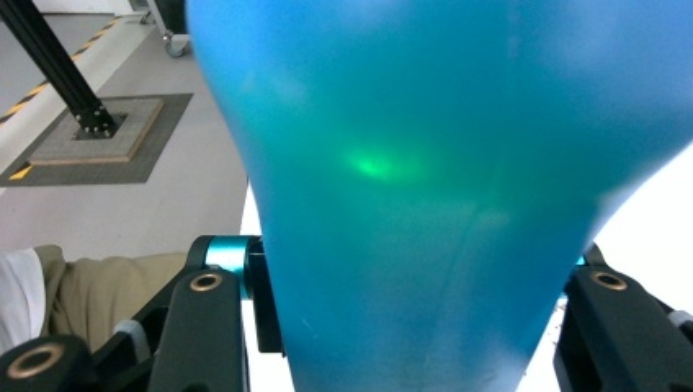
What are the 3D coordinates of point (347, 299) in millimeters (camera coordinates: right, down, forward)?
(0, 18, 60)

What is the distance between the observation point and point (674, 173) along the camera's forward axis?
340mm

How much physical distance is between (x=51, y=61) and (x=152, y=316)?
1.716m

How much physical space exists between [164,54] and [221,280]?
8.270 feet

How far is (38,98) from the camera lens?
182.5cm

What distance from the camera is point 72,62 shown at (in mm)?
1391

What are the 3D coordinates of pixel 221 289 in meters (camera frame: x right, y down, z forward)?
(-0.024, 0.018, 0.068)

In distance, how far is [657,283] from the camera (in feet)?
0.860

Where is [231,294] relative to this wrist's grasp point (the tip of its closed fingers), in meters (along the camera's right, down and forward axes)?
(-0.030, 0.012, -0.046)

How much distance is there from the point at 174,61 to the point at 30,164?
3.133ft

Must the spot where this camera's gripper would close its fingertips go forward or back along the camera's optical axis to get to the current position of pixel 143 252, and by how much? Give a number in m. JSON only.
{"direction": "forward", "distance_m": 1.037}

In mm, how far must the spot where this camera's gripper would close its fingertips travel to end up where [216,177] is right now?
1368

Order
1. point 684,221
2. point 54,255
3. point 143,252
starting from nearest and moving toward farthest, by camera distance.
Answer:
point 684,221 → point 54,255 → point 143,252

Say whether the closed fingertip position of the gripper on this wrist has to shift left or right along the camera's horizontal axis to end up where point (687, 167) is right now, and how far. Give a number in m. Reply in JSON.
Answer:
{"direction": "right", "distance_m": 0.324}

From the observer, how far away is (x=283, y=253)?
62 millimetres

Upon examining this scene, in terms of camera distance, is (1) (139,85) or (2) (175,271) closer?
(2) (175,271)

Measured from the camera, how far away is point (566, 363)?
2.94 inches

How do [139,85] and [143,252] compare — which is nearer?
[143,252]

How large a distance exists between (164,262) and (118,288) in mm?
53

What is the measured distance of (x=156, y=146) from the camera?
1528mm

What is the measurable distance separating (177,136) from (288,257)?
1705mm

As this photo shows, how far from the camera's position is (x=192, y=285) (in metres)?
0.070

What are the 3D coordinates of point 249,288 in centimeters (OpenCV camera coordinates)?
(-2.4, 2.3, 8.8)

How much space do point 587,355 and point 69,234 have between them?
152.0 centimetres

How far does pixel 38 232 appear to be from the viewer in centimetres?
122.2

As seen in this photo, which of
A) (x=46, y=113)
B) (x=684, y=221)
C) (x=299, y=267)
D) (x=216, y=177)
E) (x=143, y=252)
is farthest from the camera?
(x=46, y=113)

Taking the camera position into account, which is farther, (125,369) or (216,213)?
(216,213)
